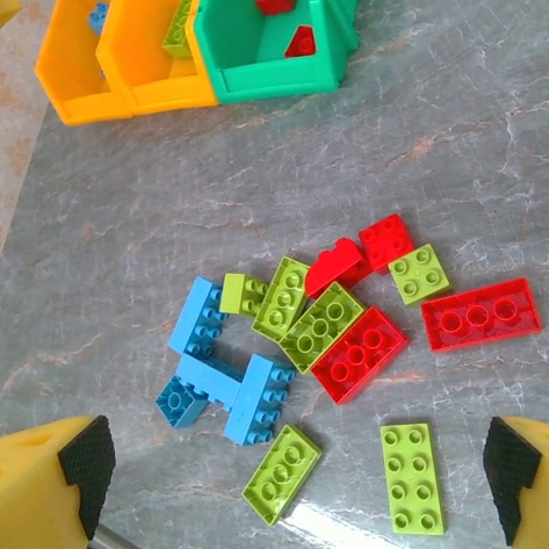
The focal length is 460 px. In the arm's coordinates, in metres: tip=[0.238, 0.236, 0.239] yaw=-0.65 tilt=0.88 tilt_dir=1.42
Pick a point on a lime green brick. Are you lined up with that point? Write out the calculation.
Lime green brick: pixel (411, 474)
Spot straight below the gripper: (480, 413)
Gap right in the image ~ -0.044 m
Gap up in the image ~ -0.036 m
Image right, in the arm's axes = (cos(yaw), sin(yaw)) = (cos(-0.65), sin(-0.65)) = (0.796, -0.605)
Image up, in the arm's axes = (-sin(yaw), cos(yaw)) = (0.605, 0.796)
Move = gap right * image right + gap up * image up = -0.044 * (0.796, -0.605) + (-0.036) * (0.605, 0.796) = (-0.057, -0.002) m
Target = tip + move = (0.238, 0.236) + (-0.057, -0.002) = (0.181, 0.234) m
Length of the move = sqrt((-0.057)**2 + (-0.002)**2) = 0.057 m
Lined up (within 0.02 m)? 0.057 >= 0.02, so no
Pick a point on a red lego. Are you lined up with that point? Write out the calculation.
Red lego: pixel (498, 311)
Spot straight below the gripper: (480, 413)
Gap right in the image ~ 0.019 m
Gap up in the image ~ 0.059 m
Image right, in the arm's axes = (cos(yaw), sin(yaw)) = (cos(-0.65), sin(-0.65)) = (0.796, -0.605)
Image up, in the arm's axes = (-sin(yaw), cos(yaw)) = (0.605, 0.796)
Move = gap right * image right + gap up * image up = 0.019 * (0.796, -0.605) + 0.059 * (0.605, 0.796) = (0.051, 0.035) m
Target = tip + move = (0.238, 0.236) + (0.051, 0.035) = (0.289, 0.271) m
Length of the move = sqrt(0.051**2 + 0.035**2) = 0.062 m
Lined up (within 0.02 m)? 0.062 >= 0.02, so no
